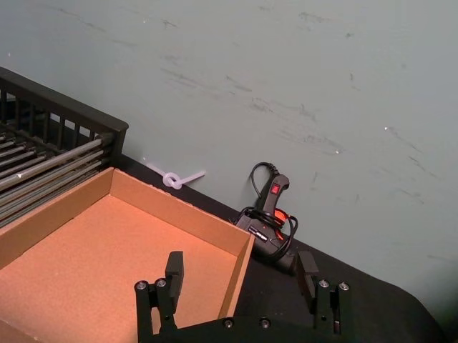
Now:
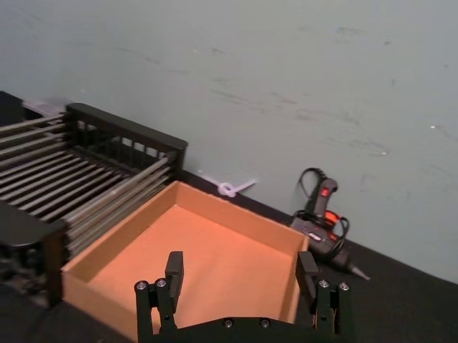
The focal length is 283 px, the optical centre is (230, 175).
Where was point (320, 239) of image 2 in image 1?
[266, 239]
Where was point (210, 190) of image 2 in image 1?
[153, 180]
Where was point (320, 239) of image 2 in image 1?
[266, 238]
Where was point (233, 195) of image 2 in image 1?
[179, 187]
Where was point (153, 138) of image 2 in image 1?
[86, 116]
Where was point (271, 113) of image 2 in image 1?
[225, 101]
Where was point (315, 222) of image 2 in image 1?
[263, 221]
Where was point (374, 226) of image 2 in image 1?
[322, 226]
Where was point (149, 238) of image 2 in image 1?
[71, 232]
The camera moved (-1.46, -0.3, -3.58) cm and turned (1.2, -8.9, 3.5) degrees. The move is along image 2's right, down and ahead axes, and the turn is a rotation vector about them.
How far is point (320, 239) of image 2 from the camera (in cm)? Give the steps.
Same point in image 1: (266, 239)
Lens distortion: small
Without the rotation = (266, 239) rotated by (-1.2, 8.9, -3.5) degrees = (316, 244)
Disparity in y = 244 − 239 = 5 px, too small to triangulate
Estimated depth ≈ 37.9 cm
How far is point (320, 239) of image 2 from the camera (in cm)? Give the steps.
Same point in image 1: (266, 238)
Lens distortion: small
Without the rotation = (266, 238) rotated by (-1.2, 8.9, -3.5) degrees = (316, 243)
Disparity in x = 316 − 320 = -4 px, too small to triangulate
Estimated depth ≈ 38.0 cm
